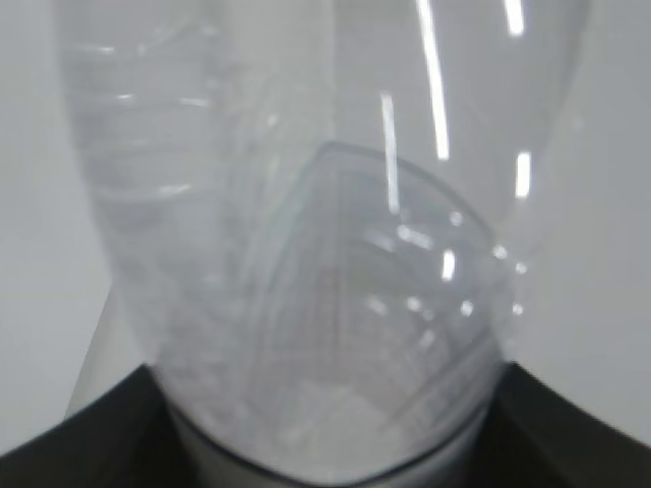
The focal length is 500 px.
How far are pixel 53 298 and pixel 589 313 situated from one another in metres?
0.45

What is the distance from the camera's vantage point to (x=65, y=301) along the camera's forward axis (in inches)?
18.20

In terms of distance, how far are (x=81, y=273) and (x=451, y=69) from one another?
1.295ft

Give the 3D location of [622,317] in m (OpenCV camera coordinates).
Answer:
(0.227, 0.071, 0.390)

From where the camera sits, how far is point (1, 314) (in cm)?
38.2

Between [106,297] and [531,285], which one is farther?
[106,297]

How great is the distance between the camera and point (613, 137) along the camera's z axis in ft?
1.35

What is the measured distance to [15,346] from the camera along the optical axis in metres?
0.40

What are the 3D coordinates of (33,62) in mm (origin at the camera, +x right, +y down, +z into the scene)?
(-231, -128, 394)

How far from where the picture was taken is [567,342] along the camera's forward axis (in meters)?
0.39

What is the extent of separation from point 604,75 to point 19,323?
51.9cm

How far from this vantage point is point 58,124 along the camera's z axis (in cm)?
43.3

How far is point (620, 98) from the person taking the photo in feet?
1.36

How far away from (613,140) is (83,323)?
0.51 meters

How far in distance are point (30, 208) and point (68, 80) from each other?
0.11 m

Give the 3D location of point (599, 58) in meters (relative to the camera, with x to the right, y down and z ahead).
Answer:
(0.227, -0.140, 0.421)

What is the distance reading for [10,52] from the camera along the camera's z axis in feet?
1.21

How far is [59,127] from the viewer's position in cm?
43.5

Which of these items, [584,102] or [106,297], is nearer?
[584,102]
